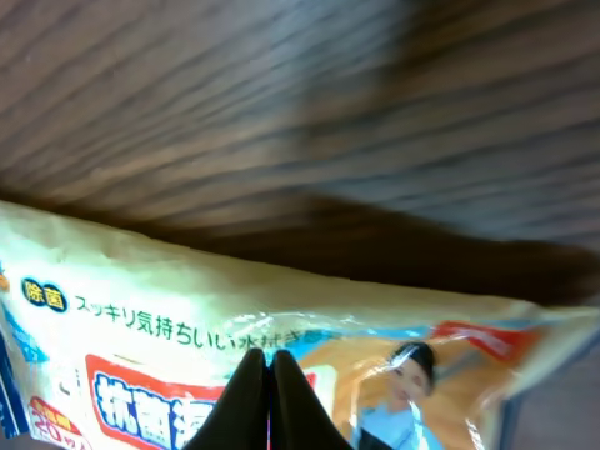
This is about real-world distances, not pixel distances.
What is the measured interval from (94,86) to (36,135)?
34 millimetres

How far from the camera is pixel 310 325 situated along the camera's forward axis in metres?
0.133

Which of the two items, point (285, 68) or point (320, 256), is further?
point (320, 256)

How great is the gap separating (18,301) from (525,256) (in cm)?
18.6

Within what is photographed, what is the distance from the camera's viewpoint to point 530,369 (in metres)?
0.129

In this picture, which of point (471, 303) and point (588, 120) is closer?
point (588, 120)

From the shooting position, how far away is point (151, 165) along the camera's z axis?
132 millimetres

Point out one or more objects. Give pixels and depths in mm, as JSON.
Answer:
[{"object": "table", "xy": [245, 100], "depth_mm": 115}, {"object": "yellow packet", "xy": [164, 320], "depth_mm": 140}]

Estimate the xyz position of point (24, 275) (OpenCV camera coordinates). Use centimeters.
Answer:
(-10.7, 2.0, 14.9)

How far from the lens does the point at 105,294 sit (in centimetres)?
14.1

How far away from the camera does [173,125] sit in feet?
0.403

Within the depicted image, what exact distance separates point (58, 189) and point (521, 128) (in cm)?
15.2

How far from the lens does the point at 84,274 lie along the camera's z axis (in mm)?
140

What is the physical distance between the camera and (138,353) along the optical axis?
0.150m

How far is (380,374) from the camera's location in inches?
5.36

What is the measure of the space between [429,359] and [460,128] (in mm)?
71

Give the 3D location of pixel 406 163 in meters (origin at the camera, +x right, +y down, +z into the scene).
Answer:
(0.030, -0.017, 0.116)
